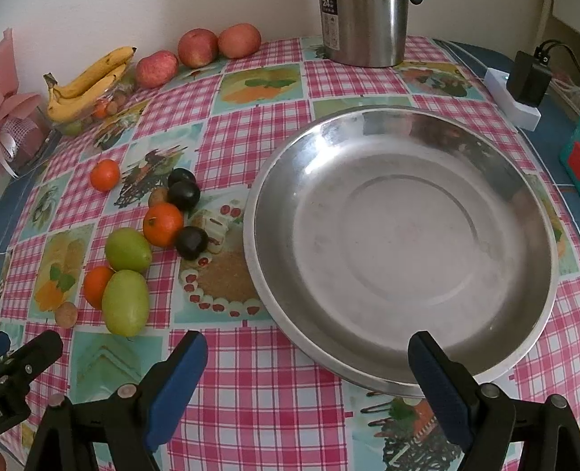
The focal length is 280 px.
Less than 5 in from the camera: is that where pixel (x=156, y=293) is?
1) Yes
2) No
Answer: 2
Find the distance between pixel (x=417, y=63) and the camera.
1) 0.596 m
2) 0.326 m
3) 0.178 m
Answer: 2
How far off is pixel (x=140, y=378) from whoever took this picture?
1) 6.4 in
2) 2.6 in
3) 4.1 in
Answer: 1
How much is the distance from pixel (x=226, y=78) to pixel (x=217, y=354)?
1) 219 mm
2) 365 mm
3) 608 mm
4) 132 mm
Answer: 2
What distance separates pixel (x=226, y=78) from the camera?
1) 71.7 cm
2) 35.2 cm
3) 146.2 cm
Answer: 2
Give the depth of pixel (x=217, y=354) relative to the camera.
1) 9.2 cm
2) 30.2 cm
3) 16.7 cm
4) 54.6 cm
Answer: 3
